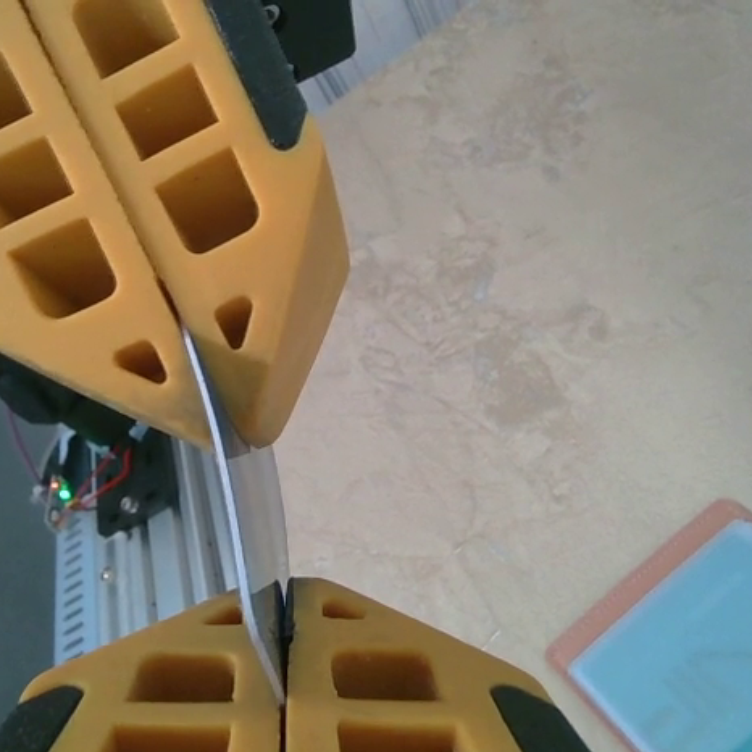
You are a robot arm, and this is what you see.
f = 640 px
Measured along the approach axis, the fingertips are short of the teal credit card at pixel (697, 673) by 10 centimeters.
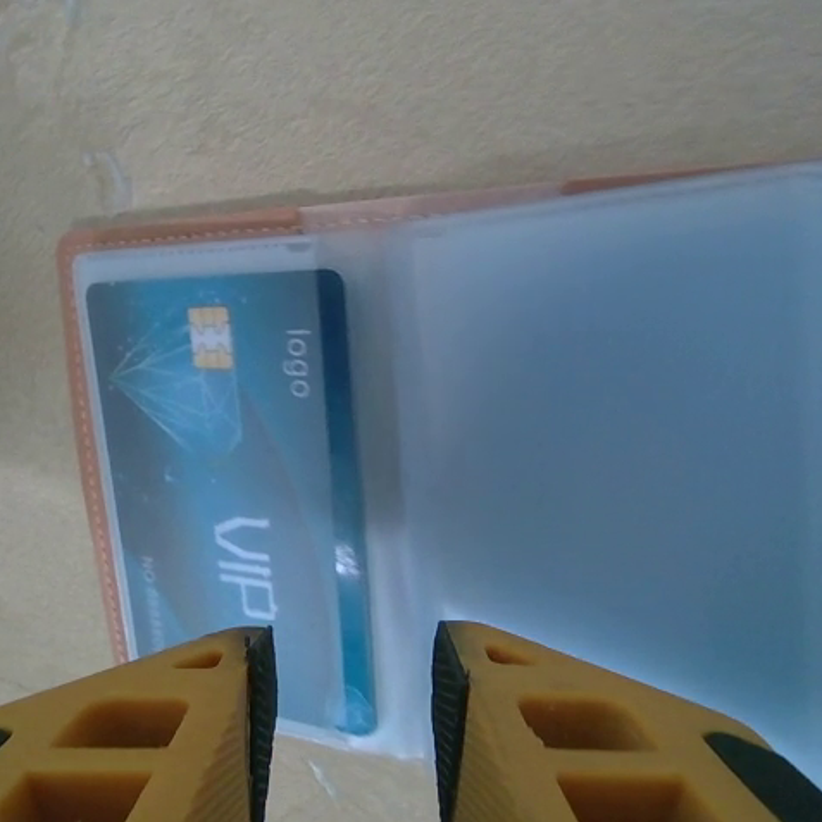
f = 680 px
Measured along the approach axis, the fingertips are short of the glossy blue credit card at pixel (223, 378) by 4 centimeters.
